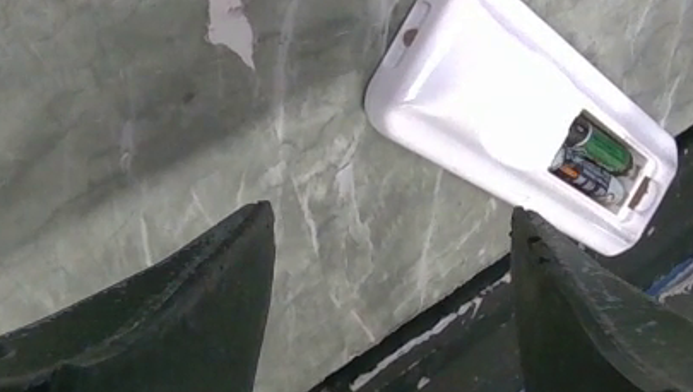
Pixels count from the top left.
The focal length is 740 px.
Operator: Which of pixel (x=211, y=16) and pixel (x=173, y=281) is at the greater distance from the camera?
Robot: pixel (x=211, y=16)
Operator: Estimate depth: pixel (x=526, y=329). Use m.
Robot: ~0.123 m
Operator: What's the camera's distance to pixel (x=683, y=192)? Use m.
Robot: ~0.299 m
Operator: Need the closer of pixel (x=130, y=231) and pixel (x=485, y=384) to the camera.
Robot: pixel (x=130, y=231)
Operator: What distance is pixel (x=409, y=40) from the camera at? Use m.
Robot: ~0.185 m
